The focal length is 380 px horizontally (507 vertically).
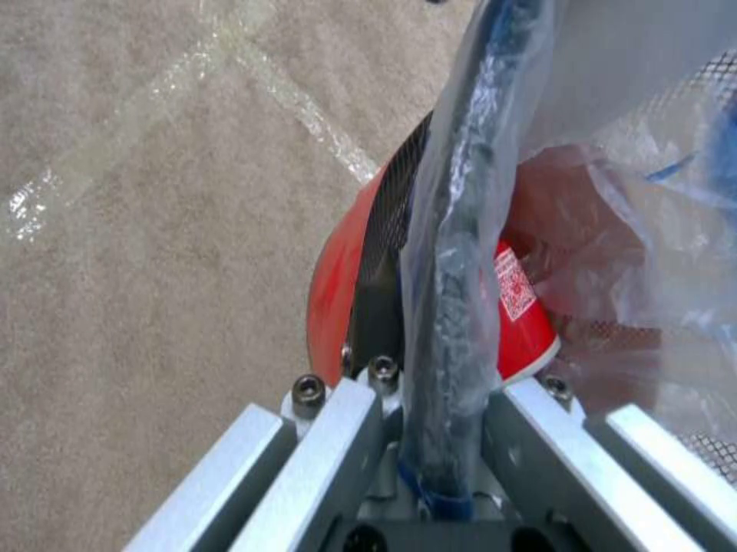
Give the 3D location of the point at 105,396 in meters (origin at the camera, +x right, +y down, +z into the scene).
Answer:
(-0.256, 0.090, 0.367)

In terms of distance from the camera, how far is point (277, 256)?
0.477 metres

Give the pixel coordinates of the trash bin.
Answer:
(334, 292)

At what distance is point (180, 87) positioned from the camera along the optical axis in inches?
19.76

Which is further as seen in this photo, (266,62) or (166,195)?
(266,62)

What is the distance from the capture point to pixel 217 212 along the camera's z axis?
46.6 cm

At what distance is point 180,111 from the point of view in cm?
49.1

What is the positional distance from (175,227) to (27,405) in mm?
186

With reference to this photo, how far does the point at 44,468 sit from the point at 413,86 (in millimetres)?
627

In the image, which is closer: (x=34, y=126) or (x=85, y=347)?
(x=85, y=347)

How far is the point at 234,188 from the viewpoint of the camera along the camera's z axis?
484 millimetres

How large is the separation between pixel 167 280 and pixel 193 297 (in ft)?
0.102

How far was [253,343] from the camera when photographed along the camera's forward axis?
1.420 feet

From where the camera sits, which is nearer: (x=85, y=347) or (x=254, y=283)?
(x=85, y=347)

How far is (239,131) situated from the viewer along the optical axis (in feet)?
1.684

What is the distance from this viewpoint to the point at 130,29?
50.1 centimetres

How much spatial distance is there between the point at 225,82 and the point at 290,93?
0.301 feet

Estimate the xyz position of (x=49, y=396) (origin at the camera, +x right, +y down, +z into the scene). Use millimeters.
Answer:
(-297, 86, 351)
